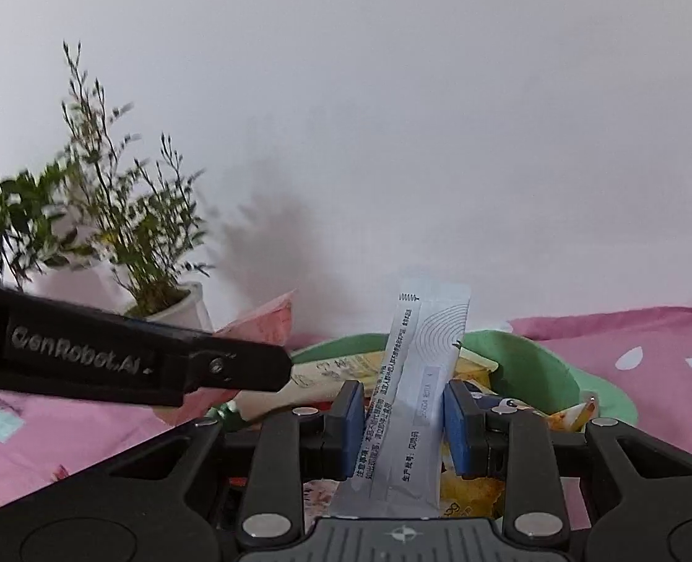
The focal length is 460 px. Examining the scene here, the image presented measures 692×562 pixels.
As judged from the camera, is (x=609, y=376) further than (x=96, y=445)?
No

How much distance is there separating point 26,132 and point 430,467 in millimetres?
753

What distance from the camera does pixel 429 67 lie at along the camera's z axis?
39.1 centimetres

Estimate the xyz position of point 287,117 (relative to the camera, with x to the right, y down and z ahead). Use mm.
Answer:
(-62, -166, 451)

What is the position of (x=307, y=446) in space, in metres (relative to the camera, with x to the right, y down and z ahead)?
(-0.008, 0.034, 0.091)

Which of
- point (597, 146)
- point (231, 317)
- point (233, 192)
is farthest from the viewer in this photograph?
point (231, 317)

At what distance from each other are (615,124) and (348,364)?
0.316 m

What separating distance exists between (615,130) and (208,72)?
420 mm

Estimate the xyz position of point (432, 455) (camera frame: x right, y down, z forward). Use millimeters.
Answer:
(23, 49, 121)

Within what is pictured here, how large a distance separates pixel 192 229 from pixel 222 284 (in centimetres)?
12.8

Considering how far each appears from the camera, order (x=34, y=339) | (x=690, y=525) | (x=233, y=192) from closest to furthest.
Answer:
(x=690, y=525), (x=34, y=339), (x=233, y=192)

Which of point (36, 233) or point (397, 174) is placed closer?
point (397, 174)

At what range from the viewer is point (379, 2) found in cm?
38.1

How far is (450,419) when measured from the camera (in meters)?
0.114

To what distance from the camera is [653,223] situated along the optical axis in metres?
0.369

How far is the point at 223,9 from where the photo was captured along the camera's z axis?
426 millimetres

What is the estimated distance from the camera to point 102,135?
34.2 centimetres

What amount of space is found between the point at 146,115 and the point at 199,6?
14.5 cm

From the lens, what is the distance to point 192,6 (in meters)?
0.433

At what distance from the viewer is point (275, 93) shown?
0.445 meters

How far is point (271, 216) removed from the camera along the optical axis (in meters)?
0.496

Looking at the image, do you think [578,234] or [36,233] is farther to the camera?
[36,233]

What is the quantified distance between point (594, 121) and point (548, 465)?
1.268 feet
